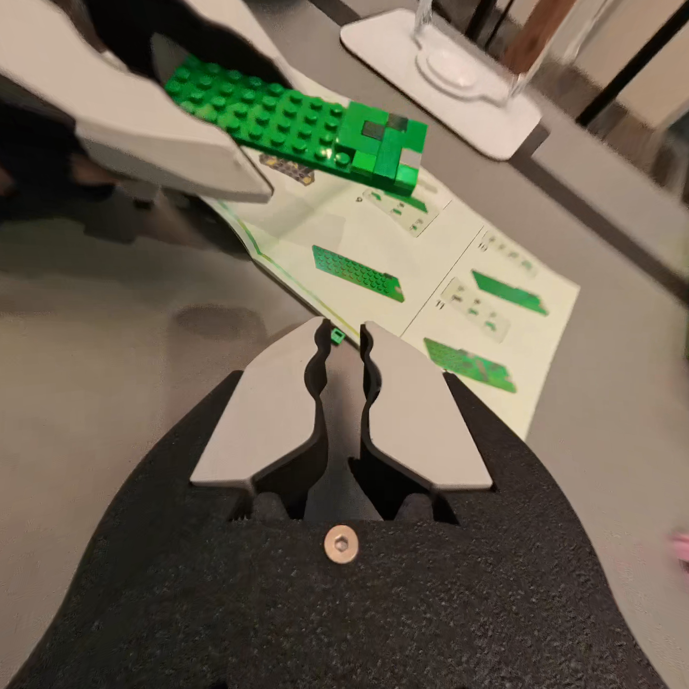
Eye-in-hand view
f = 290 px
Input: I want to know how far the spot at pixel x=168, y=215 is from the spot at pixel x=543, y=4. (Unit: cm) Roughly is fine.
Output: 251
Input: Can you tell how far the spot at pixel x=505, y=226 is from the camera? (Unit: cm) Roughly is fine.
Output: 26
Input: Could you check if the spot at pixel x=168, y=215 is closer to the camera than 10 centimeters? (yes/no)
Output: no
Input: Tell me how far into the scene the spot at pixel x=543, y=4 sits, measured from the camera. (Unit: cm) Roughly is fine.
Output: 155
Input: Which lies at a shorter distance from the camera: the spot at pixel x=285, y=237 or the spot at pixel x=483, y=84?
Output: spot at pixel x=285, y=237
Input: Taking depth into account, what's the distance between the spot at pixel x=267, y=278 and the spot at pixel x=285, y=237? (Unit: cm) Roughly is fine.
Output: 3
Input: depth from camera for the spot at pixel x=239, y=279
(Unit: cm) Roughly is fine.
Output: 17
